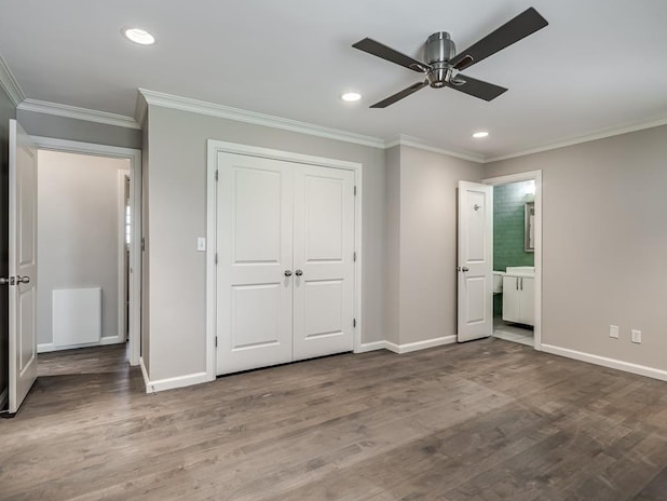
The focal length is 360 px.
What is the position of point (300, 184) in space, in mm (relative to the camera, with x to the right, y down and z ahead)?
(-336, -677, 3682)

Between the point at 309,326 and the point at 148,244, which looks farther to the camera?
the point at 309,326

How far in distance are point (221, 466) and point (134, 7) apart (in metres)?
2.45

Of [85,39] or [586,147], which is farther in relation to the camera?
[586,147]

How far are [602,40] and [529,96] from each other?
807 mm

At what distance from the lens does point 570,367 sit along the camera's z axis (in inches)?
145

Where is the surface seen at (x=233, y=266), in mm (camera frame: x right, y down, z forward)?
(-918, 143, 3327)

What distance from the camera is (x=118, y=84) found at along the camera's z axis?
8.83 feet

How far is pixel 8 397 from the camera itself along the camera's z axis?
262cm

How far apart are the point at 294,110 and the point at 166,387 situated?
8.54 feet

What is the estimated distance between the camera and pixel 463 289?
14.9 feet

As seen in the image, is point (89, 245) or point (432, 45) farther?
point (89, 245)

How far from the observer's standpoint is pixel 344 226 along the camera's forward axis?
3.98 metres

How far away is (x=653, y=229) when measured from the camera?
3410 mm

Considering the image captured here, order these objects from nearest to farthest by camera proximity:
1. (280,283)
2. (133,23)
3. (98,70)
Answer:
1. (133,23)
2. (98,70)
3. (280,283)

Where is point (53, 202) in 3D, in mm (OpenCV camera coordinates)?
(-3272, -562, 4215)

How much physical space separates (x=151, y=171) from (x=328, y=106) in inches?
61.9

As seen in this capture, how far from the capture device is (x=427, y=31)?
6.59ft

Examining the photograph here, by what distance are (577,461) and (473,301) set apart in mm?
2706

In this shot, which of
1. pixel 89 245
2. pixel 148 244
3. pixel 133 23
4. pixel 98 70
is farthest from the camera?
pixel 89 245

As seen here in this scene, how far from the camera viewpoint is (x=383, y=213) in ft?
14.0

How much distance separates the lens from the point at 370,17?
6.24ft

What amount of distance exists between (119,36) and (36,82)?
113 cm
